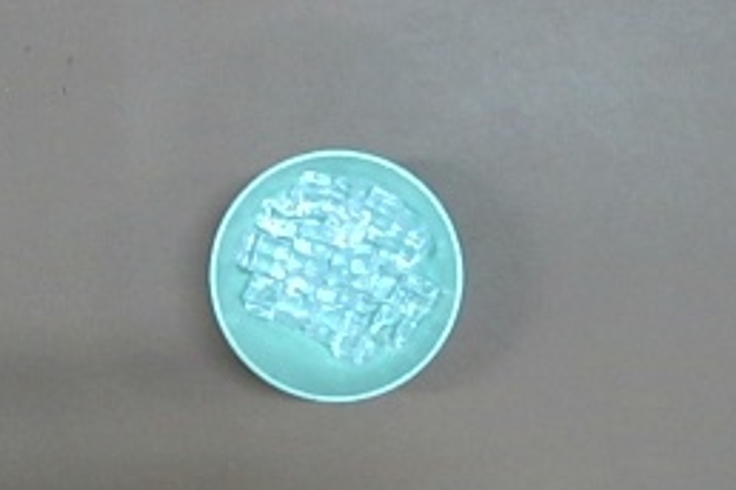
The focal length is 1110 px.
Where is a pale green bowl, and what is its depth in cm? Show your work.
Location: (332, 277)
Edges: (209, 277), (463, 277)
Size in the image = 463 - 209 = 254 px
Physical size ≈ 13.7 cm
Distance from the camera = focal length · physical size / size in the image = 1110 · 13.7 / 254 = 59.9 cm
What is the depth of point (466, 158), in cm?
63.5
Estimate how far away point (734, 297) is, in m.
0.64
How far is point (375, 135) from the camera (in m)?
0.63
